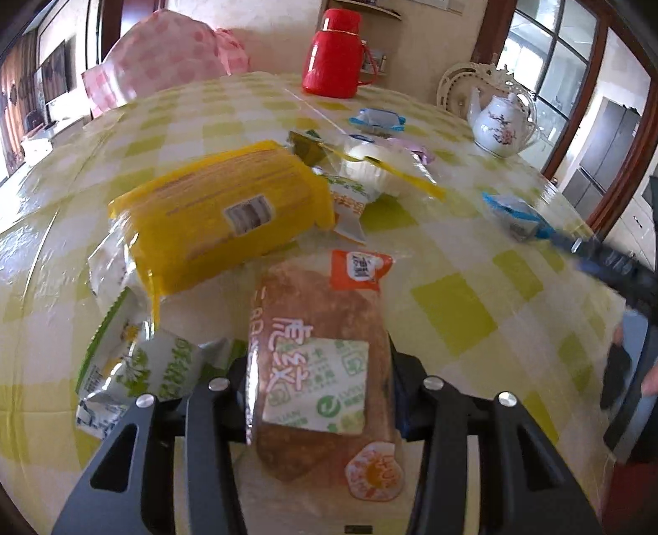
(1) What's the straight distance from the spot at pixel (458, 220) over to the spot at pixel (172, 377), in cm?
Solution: Around 26.7 centimeters.
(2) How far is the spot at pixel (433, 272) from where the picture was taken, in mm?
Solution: Depth: 182 millimeters.
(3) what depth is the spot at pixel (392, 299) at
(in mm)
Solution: Somewhere near 159 millimeters.
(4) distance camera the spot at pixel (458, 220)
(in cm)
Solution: Maybe 24.0 centimeters.
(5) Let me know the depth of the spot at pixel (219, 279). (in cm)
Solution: That's 14.6 centimeters.
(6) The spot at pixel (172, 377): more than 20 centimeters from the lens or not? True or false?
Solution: False.
